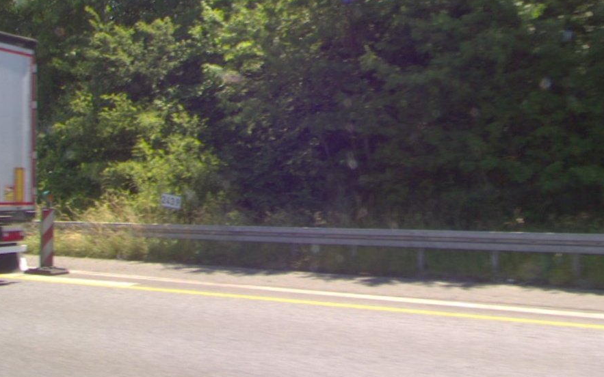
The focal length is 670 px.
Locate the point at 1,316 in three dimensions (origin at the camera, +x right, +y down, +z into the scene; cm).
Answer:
(-367, 150, 816)

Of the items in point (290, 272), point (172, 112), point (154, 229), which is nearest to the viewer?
point (290, 272)

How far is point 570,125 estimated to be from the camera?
571 inches

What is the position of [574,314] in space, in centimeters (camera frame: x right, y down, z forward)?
(328, 146, 813)

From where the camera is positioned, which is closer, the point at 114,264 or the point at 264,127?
the point at 114,264

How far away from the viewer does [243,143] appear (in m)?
18.0

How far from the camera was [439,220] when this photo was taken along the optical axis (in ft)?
52.7

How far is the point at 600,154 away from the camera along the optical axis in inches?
562

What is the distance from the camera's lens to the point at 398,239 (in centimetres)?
1246

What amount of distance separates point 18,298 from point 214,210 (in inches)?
321

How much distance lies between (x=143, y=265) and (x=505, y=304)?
308 inches

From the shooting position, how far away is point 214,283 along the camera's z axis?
11.1 meters

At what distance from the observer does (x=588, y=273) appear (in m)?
11.0

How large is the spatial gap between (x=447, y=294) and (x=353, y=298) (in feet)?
4.62

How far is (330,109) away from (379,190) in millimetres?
2414

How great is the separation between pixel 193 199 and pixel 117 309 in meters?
9.06

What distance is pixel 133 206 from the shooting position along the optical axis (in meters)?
17.5

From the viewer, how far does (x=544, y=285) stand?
10885 mm

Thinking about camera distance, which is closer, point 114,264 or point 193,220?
point 114,264

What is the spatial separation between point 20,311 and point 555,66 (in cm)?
1033

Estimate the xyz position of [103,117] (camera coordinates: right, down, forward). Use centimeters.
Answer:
(-590, -203, 1986)

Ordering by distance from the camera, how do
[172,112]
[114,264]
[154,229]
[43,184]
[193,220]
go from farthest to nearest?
[172,112] → [193,220] → [154,229] → [114,264] → [43,184]

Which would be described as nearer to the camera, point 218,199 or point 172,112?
point 218,199
